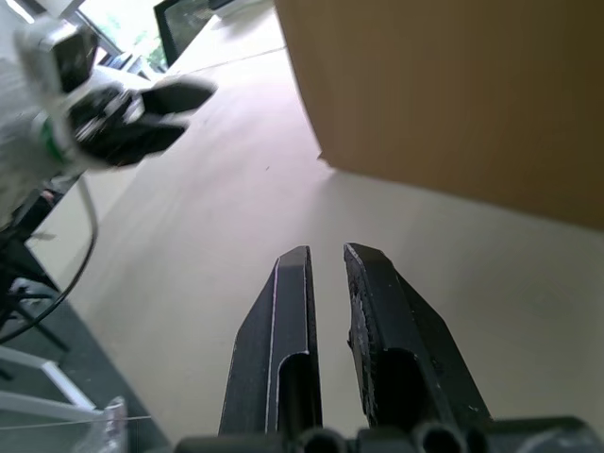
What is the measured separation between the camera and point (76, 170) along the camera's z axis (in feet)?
1.00

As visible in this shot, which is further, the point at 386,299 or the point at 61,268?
the point at 61,268

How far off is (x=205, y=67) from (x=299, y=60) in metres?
0.42

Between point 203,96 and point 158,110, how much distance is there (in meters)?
0.04

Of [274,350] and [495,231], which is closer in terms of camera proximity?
[274,350]

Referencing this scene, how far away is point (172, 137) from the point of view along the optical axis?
11.60 inches

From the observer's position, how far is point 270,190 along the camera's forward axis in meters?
0.29

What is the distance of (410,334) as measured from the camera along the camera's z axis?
2.56 inches

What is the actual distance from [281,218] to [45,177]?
0.663ft

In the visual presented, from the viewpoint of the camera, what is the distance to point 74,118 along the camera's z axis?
0.901 ft

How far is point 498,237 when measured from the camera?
0.576 ft

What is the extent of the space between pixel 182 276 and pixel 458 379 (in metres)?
0.26

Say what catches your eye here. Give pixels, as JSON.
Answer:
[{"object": "bag", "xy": [453, 85]}]

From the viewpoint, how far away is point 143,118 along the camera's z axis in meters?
0.29

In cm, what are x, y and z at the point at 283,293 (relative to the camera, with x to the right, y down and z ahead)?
(-0.3, 1.3, 7.5)

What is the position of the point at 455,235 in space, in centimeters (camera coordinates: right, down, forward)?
(7.9, 0.4, 18.7)

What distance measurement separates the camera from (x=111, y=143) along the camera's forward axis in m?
0.28

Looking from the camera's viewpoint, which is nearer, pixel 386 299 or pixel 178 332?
pixel 386 299
